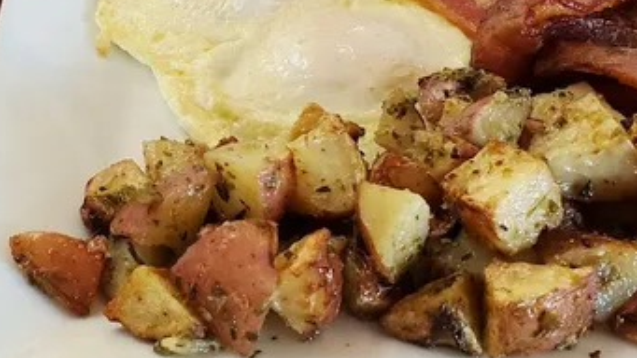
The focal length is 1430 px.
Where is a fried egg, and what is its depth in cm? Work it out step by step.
Pixel: (271, 36)
Opposite edges: (96, 21), (469, 51)
Size in the image = √((469 - 96)² + (51 - 21)²) = 374 px
Real size ≈ 12.1 cm
Distance = focal length · real size / size in the image = 1430 · 12.1 / 374 = 46.3 cm
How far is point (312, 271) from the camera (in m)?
0.347
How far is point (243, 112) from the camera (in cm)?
44.1
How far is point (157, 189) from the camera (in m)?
0.375
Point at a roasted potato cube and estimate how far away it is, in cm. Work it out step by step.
Pixel: (230, 280)
Opposite edges: (230, 222), (230, 349)
Size in the image = 349 - 222 = 127 px
Real size ≈ 3.1 cm
Distance = focal length · real size / size in the image = 1430 · 3.1 / 127 = 34.9 cm
